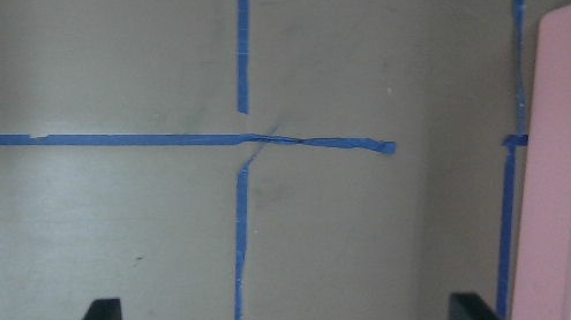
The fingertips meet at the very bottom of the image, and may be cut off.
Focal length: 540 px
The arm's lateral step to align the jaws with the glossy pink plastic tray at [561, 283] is 226 millimeters to the right.
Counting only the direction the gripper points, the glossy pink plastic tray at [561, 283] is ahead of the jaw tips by 235 millimeters.
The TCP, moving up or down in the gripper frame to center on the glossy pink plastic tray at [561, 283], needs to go 94 millimeters down.
